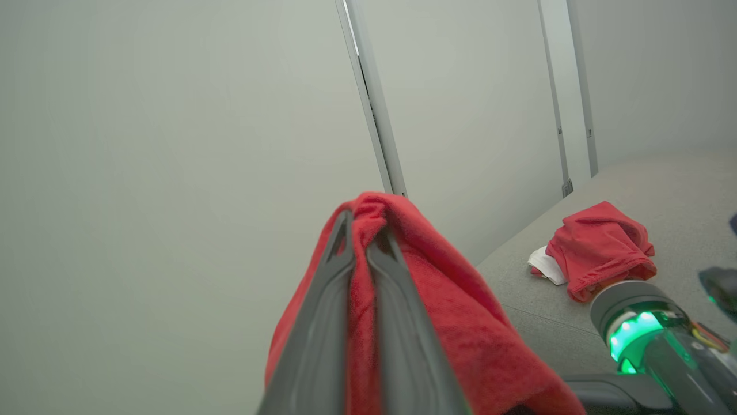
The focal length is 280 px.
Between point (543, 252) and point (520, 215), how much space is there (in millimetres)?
770

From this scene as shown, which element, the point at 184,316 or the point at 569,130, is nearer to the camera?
the point at 184,316

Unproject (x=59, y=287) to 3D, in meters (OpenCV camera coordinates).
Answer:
(-0.484, 0.138, 0.412)

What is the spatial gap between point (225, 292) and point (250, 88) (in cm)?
41.6

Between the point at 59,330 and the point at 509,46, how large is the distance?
1.51 meters

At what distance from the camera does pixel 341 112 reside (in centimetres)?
69.5

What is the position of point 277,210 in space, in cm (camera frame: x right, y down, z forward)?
(-19.8, 2.3, 61.0)

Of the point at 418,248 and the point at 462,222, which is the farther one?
the point at 462,222

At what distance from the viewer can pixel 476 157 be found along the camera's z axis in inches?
39.62

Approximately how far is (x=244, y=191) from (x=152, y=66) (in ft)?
0.88

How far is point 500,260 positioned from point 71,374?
0.81 m

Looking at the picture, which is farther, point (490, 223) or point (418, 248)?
point (490, 223)

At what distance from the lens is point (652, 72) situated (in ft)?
3.35

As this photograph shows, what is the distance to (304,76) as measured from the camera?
0.64 m

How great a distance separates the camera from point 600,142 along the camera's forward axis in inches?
50.13

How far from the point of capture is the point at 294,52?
2.041ft

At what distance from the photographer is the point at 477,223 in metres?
1.03

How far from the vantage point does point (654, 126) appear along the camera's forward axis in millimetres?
1070

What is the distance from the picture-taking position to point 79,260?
1.399 feet

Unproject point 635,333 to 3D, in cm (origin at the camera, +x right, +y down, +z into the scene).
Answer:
(12.9, 6.5, 12.9)

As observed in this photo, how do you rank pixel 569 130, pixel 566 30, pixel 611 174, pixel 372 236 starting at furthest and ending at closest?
pixel 569 130 → pixel 566 30 → pixel 611 174 → pixel 372 236

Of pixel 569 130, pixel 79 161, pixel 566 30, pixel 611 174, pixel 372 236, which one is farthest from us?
pixel 569 130

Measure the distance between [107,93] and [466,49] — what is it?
3.223 ft
